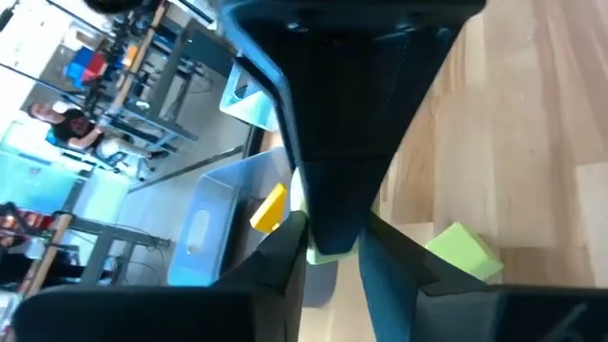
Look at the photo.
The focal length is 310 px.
If you scanned the image starting at its right edge, which would you reach last, the light green block at <457, 245> or the yellow arched block at <264, 221>?
The yellow arched block
Towing the light green block at <457, 245> and the yellow arched block at <264, 221> away from the lens together, is the light green block at <457, 245> the trailing one?
Yes
In the camera's image, would moving the light green block at <457, 245> straight to the left head it toward the yellow arched block at <264, 221>?
Yes
Suppose we store range-from-camera for the yellow arched block at <264, 221> and the light green block at <457, 245>. Which gets the maximum of the two ranges, the yellow arched block at <264, 221> or the light green block at <457, 245>?
The yellow arched block
